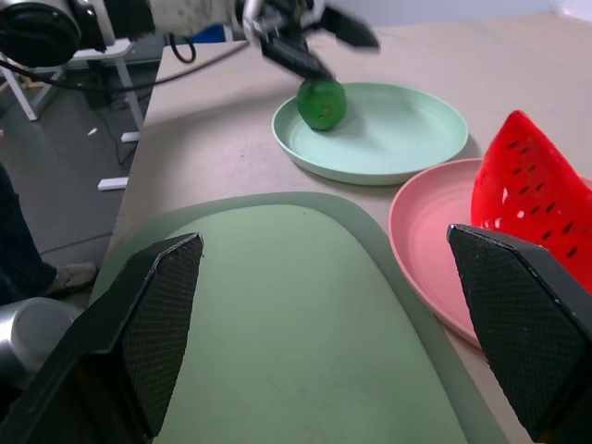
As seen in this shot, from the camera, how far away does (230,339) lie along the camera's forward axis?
217 millimetres

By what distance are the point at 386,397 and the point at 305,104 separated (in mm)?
284

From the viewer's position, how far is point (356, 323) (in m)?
0.220

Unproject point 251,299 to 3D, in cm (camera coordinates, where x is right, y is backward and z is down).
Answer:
(-2.6, -23.7, 5.1)

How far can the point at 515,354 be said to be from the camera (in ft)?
0.236

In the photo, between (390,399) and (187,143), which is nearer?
(390,399)

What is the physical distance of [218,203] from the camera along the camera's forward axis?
315 millimetres

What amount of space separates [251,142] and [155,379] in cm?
34.2

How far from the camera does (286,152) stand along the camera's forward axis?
1.136ft

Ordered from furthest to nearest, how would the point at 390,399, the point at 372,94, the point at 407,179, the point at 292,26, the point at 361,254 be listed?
the point at 372,94 → the point at 292,26 → the point at 407,179 → the point at 361,254 → the point at 390,399

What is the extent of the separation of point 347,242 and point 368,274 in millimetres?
32

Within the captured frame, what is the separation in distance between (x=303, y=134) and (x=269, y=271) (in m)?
0.190

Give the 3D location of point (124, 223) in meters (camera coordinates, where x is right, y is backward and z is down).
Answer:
(-0.141, -0.307, 0.002)

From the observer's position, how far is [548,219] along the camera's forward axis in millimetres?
204

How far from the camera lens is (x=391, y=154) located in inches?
13.94

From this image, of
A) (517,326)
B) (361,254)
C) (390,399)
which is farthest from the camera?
(361,254)

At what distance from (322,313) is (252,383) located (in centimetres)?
5.9

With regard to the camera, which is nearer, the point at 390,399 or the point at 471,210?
the point at 390,399

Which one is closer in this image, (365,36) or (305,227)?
(305,227)

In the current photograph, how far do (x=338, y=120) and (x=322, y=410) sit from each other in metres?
0.287

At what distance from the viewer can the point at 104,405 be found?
0.057 meters

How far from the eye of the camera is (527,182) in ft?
0.741

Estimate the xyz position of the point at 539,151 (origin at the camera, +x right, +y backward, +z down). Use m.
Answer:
(0.153, -0.223, -0.043)
